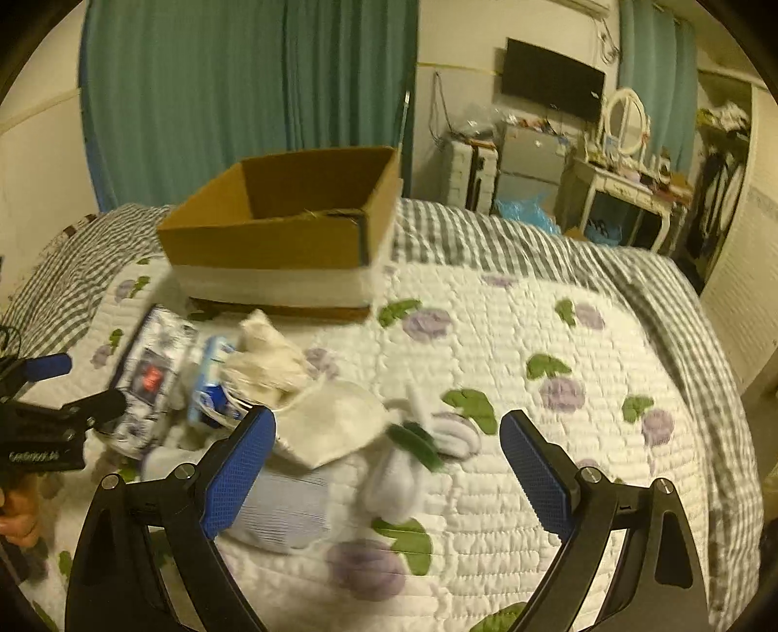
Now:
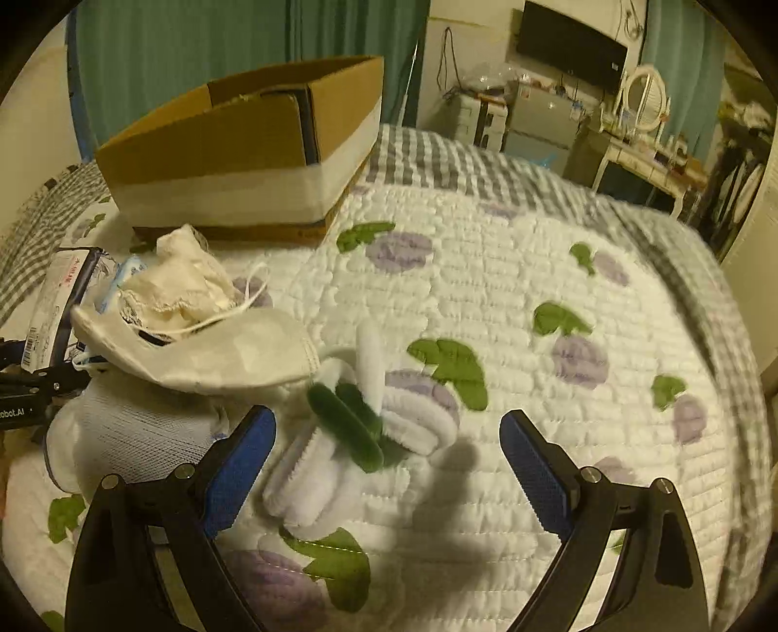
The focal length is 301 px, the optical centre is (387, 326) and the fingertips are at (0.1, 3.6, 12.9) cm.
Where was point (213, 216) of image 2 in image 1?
[276, 299]
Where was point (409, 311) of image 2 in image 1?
[439, 371]
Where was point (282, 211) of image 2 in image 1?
[338, 299]
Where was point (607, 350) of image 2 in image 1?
[583, 383]
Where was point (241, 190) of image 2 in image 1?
[303, 282]
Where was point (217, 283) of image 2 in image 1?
[297, 362]
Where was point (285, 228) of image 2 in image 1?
[339, 310]
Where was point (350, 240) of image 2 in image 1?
[388, 316]
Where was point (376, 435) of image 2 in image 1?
[433, 447]
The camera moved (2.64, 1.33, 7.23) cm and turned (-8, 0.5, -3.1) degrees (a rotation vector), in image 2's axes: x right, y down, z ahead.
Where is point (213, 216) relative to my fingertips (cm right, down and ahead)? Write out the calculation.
Same point in image 1: (276, 299)
Lens distortion: too large to triangulate
Depth ≈ 17.6 cm
Right of the camera ≈ -12.3 cm
Down from the camera ≈ -7.8 cm
Offset = (right, down, depth) - fingertips = (-12.3, -7.8, 17.6) - (0.1, 3.6, 12.9) = (-12.4, -11.4, 4.7) cm
Is that point where the fingertips would close? no
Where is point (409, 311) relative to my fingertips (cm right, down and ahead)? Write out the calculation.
Same point in image 1: (439, 371)
Lens distortion: small
Without the rotation = (439, 371) rotated by (8, -0.5, 3.1) degrees = (434, 331)
Disparity in x = 434 - 409 = 25 px
Pixels from centre = 434 - 387 = 47 px
Depth = (focal length * move right - pixels from centre * move ahead) / disparity = (301 * 2.64 - 47 * 7.23) / 25 = (794.64 - 339.81) / 25 = 454.83 / 25 = 18.2 cm
Right of the camera = (x - centre x) * depth / focal length = (409 - 387) * 18.2 / 301 = 1.3 cm
Down from the camera = (y - centre y) * depth / focal length = (311 - 326) * 18.2 / 301 = -0.9 cm
Offset = (right, down, depth) - fingertips = (1.3, -0.9, 18.2) - (0.1, 3.6, 12.9) = (1.2, -4.5, 5.3) cm
Is that point where the fingertips would close? no
